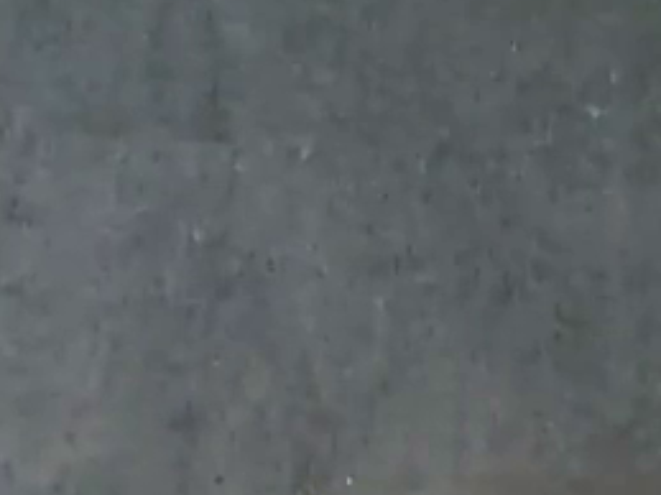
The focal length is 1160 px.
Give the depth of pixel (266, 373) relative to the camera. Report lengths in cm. 17.9
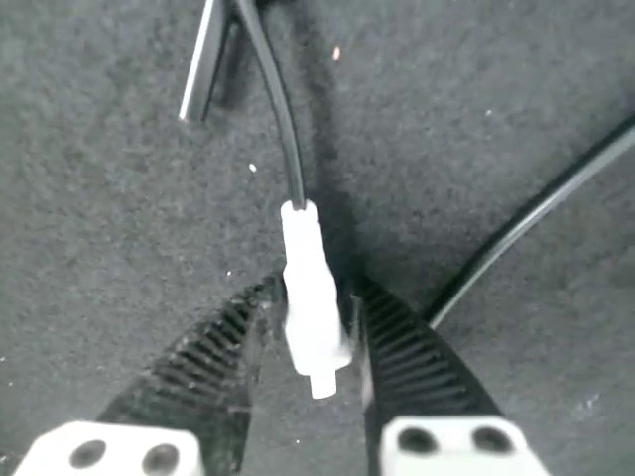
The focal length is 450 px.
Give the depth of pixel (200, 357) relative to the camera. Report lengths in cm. 9.8
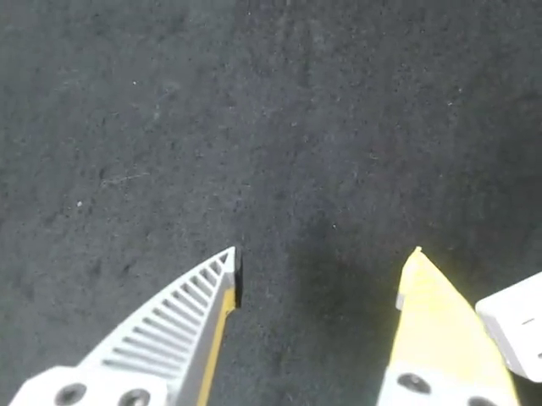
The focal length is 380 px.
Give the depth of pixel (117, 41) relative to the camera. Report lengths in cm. 18.5
